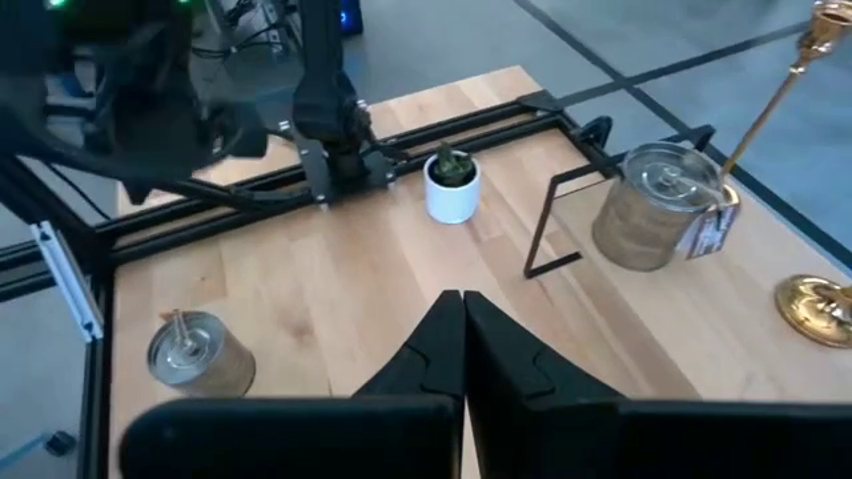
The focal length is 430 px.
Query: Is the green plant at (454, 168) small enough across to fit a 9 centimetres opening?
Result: Yep
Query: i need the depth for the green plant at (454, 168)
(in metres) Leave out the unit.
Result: 0.579
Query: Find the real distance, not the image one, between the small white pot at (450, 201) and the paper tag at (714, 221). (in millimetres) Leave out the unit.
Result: 317
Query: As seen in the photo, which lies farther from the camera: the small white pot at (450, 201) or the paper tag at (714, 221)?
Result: small white pot
